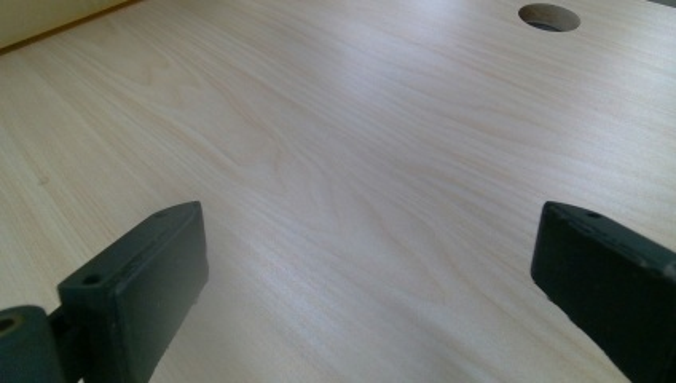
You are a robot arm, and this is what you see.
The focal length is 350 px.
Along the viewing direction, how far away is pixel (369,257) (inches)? 6.4
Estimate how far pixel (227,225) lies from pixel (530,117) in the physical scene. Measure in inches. 7.6
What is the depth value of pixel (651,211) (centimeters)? 17.5
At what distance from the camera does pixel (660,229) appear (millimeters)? 169
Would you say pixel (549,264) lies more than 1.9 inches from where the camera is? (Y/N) Y
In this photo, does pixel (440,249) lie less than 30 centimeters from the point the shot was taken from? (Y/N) Y
